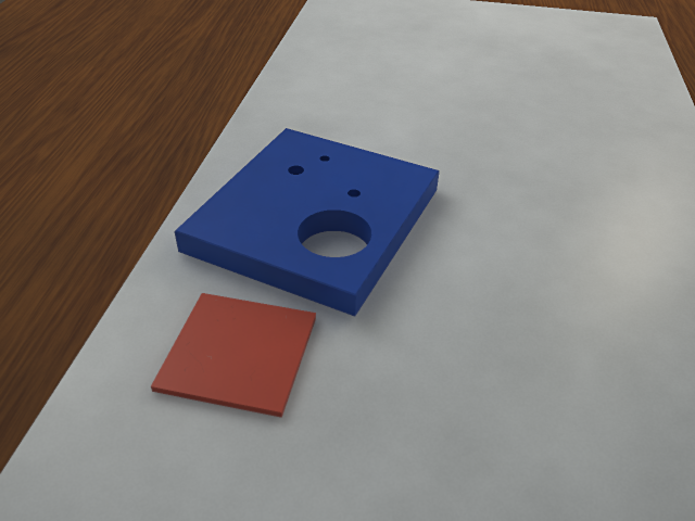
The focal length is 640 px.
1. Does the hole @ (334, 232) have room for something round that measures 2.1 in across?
Nope
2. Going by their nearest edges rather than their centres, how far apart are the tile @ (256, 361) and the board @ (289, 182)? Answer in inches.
Roughly 0.3 in
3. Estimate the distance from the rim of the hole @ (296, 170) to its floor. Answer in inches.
Roughly 0.2 in
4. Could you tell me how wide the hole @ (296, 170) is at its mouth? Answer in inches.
Roughly 0.3 in
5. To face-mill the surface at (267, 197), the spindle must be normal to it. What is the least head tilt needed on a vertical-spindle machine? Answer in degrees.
Roughly 0 degrees
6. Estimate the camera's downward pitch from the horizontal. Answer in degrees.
Roughly 42 degrees
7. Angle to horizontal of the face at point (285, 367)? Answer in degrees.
Roughly 0 degrees
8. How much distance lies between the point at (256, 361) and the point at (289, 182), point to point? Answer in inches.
Roughly 3.9 in
